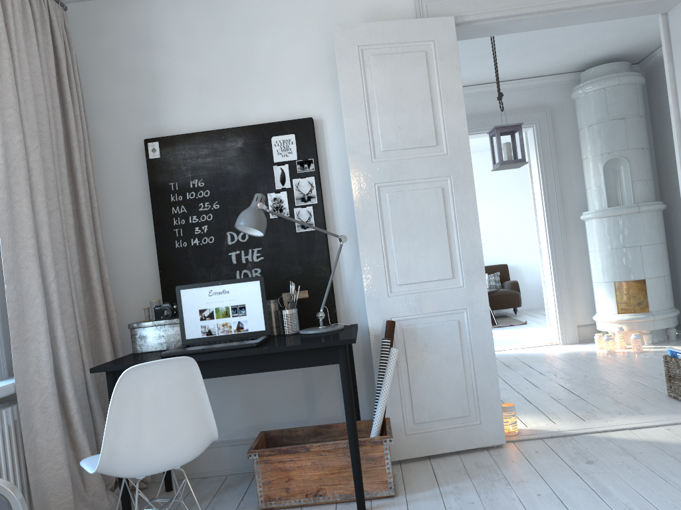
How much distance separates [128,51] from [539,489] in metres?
3.11

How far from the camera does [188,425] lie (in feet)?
6.91

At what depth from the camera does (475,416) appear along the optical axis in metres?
3.16

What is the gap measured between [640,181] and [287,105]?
12.9 ft

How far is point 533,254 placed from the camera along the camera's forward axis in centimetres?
1015

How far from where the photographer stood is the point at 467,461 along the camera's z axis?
3.03 meters

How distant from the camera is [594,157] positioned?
19.0 feet

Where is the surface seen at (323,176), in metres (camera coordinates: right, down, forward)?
(-0.09, -0.50, 3.29)

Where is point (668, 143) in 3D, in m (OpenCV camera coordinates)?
(3.27, -1.23, 5.88)

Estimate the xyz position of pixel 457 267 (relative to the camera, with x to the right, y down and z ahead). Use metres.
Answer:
(0.63, 0.01, 3.17)

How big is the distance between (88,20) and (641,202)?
16.2ft

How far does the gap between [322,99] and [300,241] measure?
0.81 meters

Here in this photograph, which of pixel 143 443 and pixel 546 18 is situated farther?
pixel 546 18

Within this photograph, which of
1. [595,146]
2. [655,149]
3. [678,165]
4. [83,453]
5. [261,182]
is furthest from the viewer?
[655,149]

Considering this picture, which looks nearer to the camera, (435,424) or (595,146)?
(435,424)

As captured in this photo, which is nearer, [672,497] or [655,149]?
[672,497]

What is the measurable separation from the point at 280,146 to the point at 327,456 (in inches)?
64.9

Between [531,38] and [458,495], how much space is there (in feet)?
12.9

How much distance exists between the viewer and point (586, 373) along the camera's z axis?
472 centimetres

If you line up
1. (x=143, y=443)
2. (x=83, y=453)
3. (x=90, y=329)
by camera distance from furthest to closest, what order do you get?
(x=90, y=329) → (x=83, y=453) → (x=143, y=443)

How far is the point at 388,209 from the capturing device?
3.13 meters

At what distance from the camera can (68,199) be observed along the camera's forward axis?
2.95 meters

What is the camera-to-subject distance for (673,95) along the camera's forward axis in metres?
3.47
